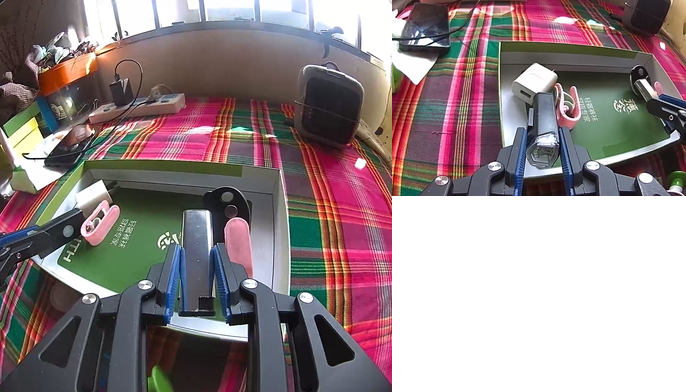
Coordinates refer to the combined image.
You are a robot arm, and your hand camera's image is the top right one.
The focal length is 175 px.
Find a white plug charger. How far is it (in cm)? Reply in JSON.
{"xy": [530, 83], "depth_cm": 17.1}
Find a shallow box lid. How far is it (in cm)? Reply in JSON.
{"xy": [505, 75], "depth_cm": 20.0}
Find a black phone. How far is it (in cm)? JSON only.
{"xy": [426, 27], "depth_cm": 21.0}
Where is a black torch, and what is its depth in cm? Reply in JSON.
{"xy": [543, 120], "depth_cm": 13.0}
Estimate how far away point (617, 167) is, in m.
0.146
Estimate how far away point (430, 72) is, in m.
0.184
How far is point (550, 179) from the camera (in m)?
0.112
